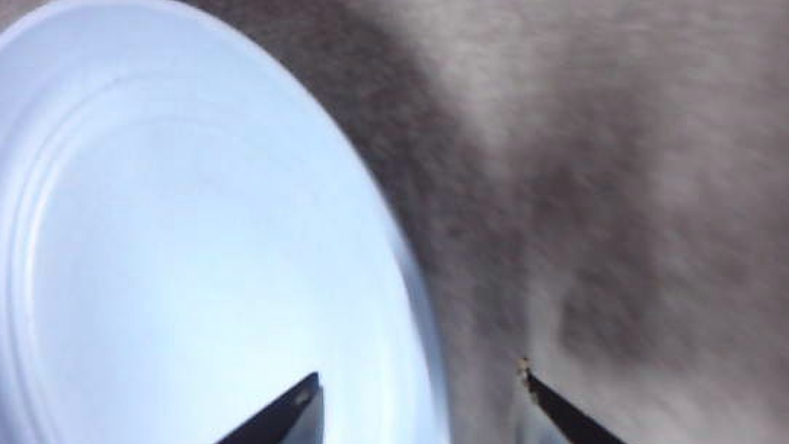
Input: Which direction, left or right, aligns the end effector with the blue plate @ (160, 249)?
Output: left
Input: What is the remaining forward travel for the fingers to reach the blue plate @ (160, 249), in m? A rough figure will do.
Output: 0.08 metres
